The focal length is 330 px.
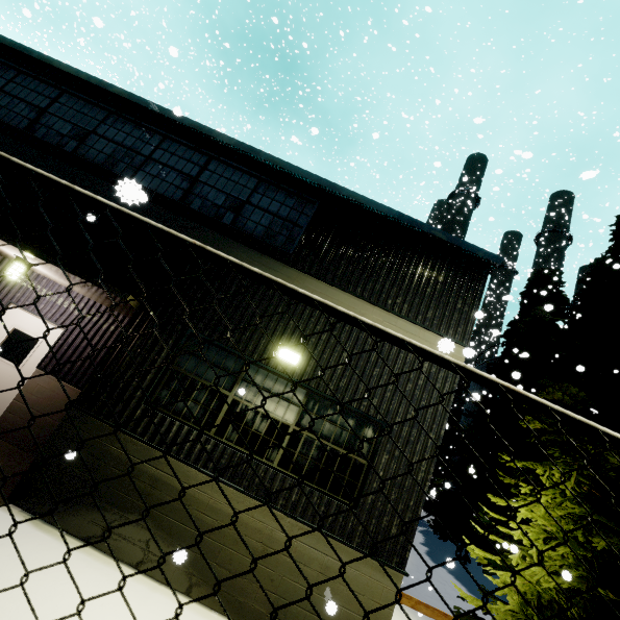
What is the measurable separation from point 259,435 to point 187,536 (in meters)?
1.78

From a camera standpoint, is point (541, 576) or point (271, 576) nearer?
point (271, 576)

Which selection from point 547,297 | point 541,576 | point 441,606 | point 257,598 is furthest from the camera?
point 547,297

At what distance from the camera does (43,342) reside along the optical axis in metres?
7.68

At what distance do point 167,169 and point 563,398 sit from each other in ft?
36.1

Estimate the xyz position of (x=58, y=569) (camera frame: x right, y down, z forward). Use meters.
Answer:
(-3.17, 3.28, 4.19)

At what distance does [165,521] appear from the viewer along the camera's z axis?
5.13 meters

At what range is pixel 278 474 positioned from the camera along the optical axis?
217 inches

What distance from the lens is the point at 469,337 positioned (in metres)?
6.69

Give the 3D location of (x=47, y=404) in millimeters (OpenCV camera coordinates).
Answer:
(-5749, 2074, 7238)

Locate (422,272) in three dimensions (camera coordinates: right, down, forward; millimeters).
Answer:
(2370, -792, 7051)

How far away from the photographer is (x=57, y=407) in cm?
724

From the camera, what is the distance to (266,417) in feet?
19.4

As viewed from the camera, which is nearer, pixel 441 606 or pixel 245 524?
pixel 245 524

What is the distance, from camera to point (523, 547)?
788 centimetres

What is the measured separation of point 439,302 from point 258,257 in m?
3.79

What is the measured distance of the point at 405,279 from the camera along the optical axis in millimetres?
6954

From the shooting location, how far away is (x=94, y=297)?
741 centimetres

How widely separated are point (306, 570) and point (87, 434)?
4091 millimetres

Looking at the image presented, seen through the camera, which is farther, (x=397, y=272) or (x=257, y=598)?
(x=397, y=272)

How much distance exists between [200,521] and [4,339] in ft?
21.1

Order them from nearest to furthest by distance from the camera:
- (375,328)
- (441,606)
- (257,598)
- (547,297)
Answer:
(375,328), (257,598), (441,606), (547,297)

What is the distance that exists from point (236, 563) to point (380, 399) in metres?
3.42
